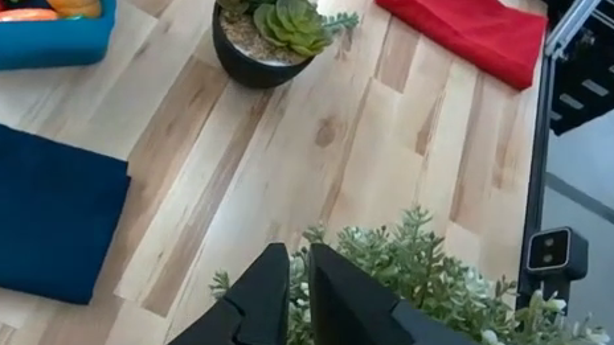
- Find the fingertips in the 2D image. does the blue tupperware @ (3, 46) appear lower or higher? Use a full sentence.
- The blue tupperware @ (3, 46) is higher in the 2D image.
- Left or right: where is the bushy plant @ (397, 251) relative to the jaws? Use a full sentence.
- From the hand's current position, the bushy plant @ (397, 251) is to the right.
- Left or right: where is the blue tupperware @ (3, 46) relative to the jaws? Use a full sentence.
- From the hand's current position, the blue tupperware @ (3, 46) is to the left.
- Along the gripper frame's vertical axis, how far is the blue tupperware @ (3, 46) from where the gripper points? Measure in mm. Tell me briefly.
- The gripper should go 49 mm up.
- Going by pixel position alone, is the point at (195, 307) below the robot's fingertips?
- Yes.
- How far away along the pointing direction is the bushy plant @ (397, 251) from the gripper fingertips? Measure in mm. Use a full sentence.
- Looking down the gripper's axis, the fingertips are behind the bushy plant @ (397, 251) by 101 mm.
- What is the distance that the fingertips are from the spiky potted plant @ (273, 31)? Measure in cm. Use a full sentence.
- Measured at the fingertips, my distance to the spiky potted plant @ (273, 31) is 30.2 cm.
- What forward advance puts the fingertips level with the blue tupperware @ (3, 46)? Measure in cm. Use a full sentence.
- Along where the gripper points, the separation between its tips and the blue tupperware @ (3, 46) is 24.3 cm.
